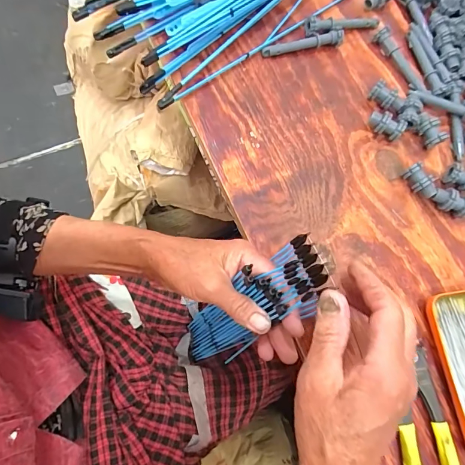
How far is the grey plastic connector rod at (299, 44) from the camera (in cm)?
42.3
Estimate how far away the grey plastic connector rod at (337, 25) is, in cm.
44.0
